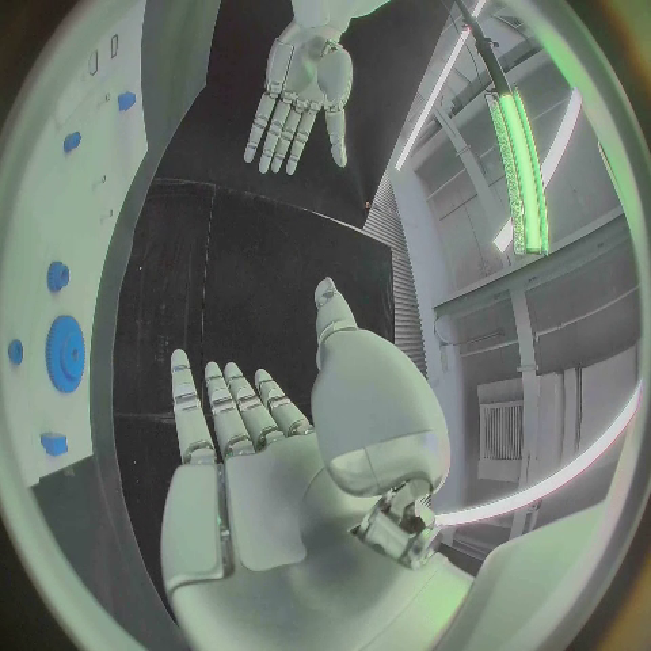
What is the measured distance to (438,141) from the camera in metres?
1.847

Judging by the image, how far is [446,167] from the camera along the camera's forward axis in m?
1.930

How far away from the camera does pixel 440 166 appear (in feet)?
6.594
